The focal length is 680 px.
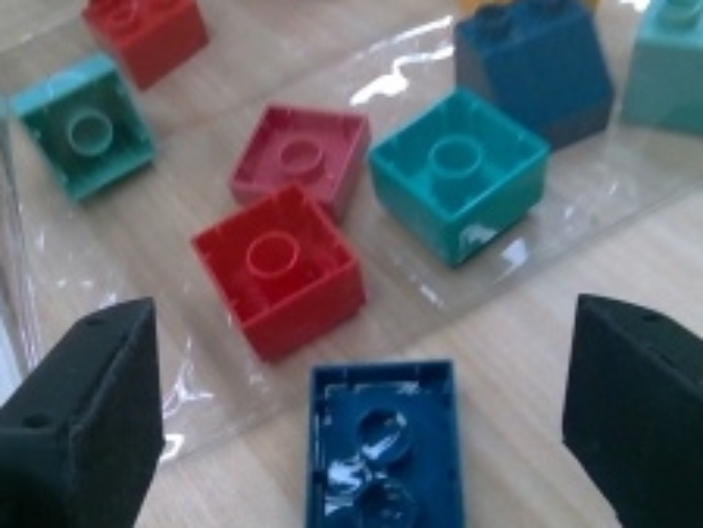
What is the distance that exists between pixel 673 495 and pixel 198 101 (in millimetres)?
192

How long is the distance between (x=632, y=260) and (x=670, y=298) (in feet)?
0.04

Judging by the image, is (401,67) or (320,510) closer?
(320,510)

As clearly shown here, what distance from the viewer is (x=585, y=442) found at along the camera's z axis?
96 mm

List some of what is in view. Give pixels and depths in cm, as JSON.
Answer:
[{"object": "dark blue brick", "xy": [382, 523], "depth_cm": 13.7}]

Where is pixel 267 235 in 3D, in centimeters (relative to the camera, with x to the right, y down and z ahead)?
(-2.1, -0.7, 16.6)

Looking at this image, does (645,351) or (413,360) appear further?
(413,360)

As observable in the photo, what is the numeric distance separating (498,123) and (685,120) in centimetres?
5.3

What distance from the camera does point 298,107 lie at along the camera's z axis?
0.20m

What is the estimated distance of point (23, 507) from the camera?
0.06m

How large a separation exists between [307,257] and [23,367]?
0.09m

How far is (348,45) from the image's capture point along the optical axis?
0.23 metres

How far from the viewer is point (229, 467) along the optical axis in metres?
0.16

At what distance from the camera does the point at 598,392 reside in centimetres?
9.3

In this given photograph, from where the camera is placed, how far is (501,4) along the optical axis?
7.10 inches

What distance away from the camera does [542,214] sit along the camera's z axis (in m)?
0.18

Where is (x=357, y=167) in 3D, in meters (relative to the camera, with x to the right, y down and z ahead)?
(0.001, -0.027, 0.194)

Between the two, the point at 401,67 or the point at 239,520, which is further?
the point at 401,67
